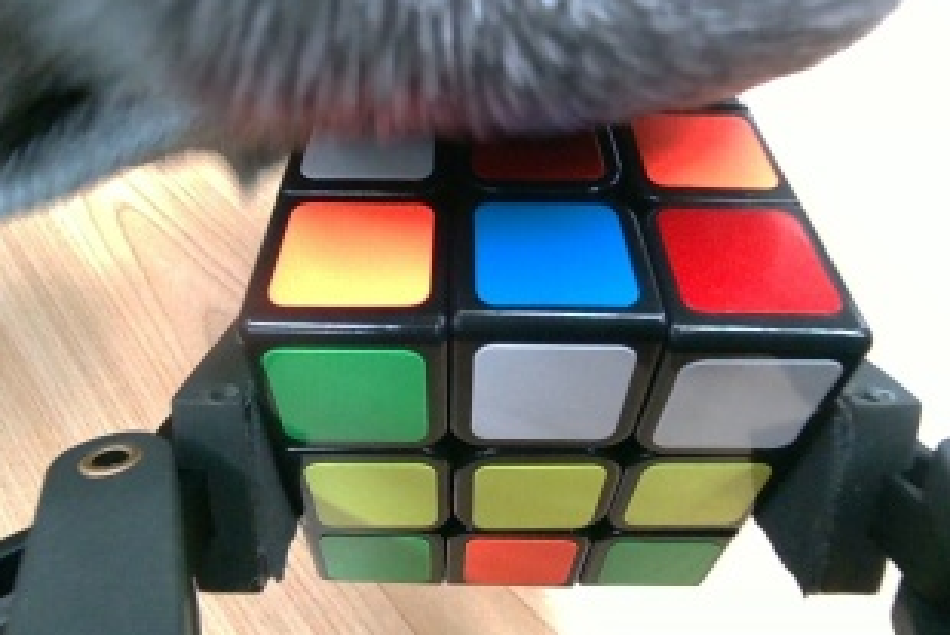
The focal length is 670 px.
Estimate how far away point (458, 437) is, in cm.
7.5
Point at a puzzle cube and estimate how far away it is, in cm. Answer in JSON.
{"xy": [553, 363], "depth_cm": 6.8}
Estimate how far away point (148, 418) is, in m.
0.17
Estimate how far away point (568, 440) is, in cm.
7.6
